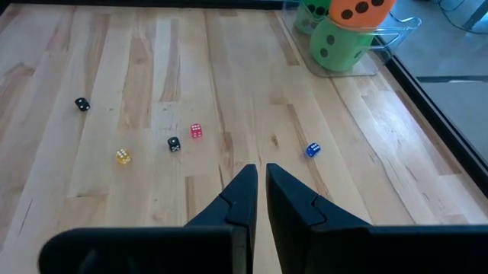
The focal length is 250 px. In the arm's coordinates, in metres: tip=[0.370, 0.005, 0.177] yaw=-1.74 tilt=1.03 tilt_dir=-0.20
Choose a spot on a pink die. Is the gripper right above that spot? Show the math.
Pink die: at (195, 128)
Going straight down, the gripper lands at: (242, 266)
Offset right in the picture ≈ -0.066 m
Offset up in the picture ≈ 0.169 m
Picture right, in the arm's axes = (cos(yaw), sin(yaw)) = (cos(-1.74), sin(-1.74)) = (-0.168, -0.986)
Picture up, in the arm's axes = (-sin(yaw), cos(yaw)) = (0.986, -0.168)
Move = offset right × picture right + offset up × picture up = -0.066 × (-0.168, -0.986) + 0.169 × (0.986, -0.168) = (0.178, 0.037) m
Goal = tip + move = (0.370, 0.005) + (0.178, 0.037) = (0.548, 0.042) m
Distance to move = √(0.178² + 0.037²) = 0.182 m
Lined up (within 0.02 m)? 0.182 ≥ 0.02, so no
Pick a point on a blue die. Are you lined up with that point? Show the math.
Blue die: at (314, 148)
Going straight down, the gripper lands at: (242, 266)
Offset right in the picture ≈ 0.098 m
Offset up in the picture ≈ 0.146 m
Picture right, in the arm's axes = (cos(yaw), sin(yaw)) = (cos(-1.74), sin(-1.74)) = (-0.168, -0.986)
Picture up, in the arm's axes = (-sin(yaw), cos(yaw)) = (0.986, -0.168)
Move = offset right × picture right + offset up × picture up = 0.098 × (-0.168, -0.986) + 0.146 × (0.986, -0.168) = (0.127, -0.121) m
Goal = tip + move = (0.370, 0.005) + (0.127, -0.121) = (0.497, -0.116) m
Distance to move = √(0.127² + (-0.121)²) = 0.175 m
Lined up (within 0.02 m)? 0.175 ≥ 0.02, so no
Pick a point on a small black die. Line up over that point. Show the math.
Small black die: at (81, 103)
Going straight down, the gripper lands at: (242, 266)
Offset right in the picture ≈ -0.225 m
Offset up in the picture ≈ 0.193 m
Picture right, in the arm's axes = (cos(yaw), sin(yaw)) = (cos(-1.74), sin(-1.74)) = (-0.168, -0.986)
Picture up, in the arm's axes = (-sin(yaw), cos(yaw)) = (0.986, -0.168)
Move = offset right × picture right + offset up × picture up = -0.225 × (-0.168, -0.986) + 0.193 × (0.986, -0.168) = (0.228, 0.189) m
Goal = tip + move = (0.370, 0.005) + (0.228, 0.189) = (0.598, 0.194) m
Distance to move = √(0.228² + 0.189²) = 0.296 m
Lined up before moving (within 0.02 m)? 0.296 ≥ 0.02, so no
